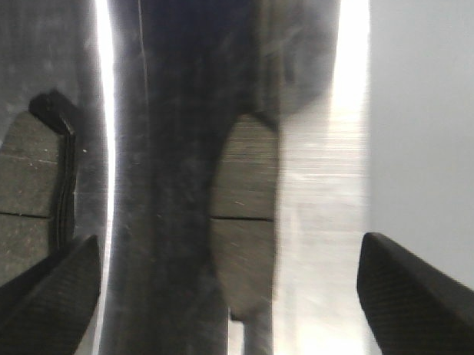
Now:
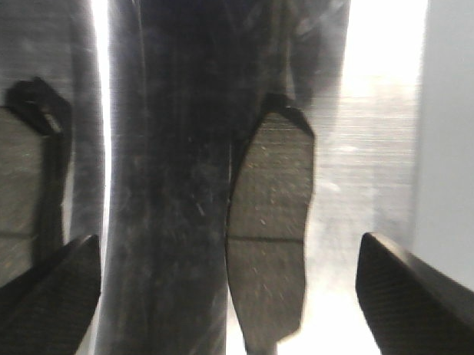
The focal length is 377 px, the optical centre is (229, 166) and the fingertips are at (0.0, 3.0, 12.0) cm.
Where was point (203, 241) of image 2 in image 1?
[192, 223]
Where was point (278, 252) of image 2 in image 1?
[253, 229]
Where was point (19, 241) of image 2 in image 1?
[38, 222]
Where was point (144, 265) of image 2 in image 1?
[142, 245]
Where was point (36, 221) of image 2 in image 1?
[52, 205]
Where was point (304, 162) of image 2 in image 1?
[271, 154]
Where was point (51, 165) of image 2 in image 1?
[66, 159]
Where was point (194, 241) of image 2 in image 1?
[184, 223]
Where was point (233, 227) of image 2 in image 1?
[214, 208]
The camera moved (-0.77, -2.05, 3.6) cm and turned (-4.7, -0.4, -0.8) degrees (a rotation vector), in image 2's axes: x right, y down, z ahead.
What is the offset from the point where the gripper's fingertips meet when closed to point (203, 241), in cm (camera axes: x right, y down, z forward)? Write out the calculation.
In image 1: (192, 223)
Lens distortion: small
With the camera's turn undone = (192, 223) rotated by (4.7, 0.4, 0.8) degrees = (194, 191)
Parallax in y = 191 - 241 = -50 px
Pixels from centre = 191 - 166 = 25 px
Depth = (focal length · move down - pixels from centre · move ahead) / parallax = (377 · (-2.05) - 25 · 3.6) / (-50) = (-772.85 - 90) / (-50) = -862.85 / (-50) = 17.3 cm
Right of the camera = (x - centre x) · depth / focal length = (203 - 229) · 17.3 / 377 = -1.2 cm
Down from the camera = (y - centre y) · depth / focal length = (241 - 166) · 17.3 / 377 = 3.4 cm
From the fingertips = (right, down, depth) - fingertips = (-1.2, 3.4, 17.3) - (0.0, 3.0, 12.0) = (-1.2, 0.4, 5.3) cm
Between the fingers? no
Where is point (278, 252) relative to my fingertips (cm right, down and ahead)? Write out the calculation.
In image 1: (253, 229)
Lens distortion: small
With the camera's turn undone = (253, 229) rotated by (4.7, 0.4, 0.8) degrees = (255, 198)
Parallax in y = 198 - 252 = -54 px
Pixels from centre = 198 - 166 = 32 px
Depth = (focal length · move down - pixels from centre · move ahead) / parallax = (377 · (-2.05) - 32 · 3.6) / (-54) = (-772.85 - 115.2) / (-54) = -888.05 / (-54) = 16.4 cm
Right of the camera = (x - centre x) · depth / focal length = (278 - 229) · 16.4 / 377 = 2.1 cm
Down from the camera = (y - centre y) · depth / focal length = (252 - 166) · 16.4 / 377 = 3.7 cm
From the fingertips = (right, down, depth) - fingertips = (2.1, 3.7, 16.4) - (0.0, 3.0, 12.0) = (2.1, 0.7, 4.4) cm
Between the fingers? no
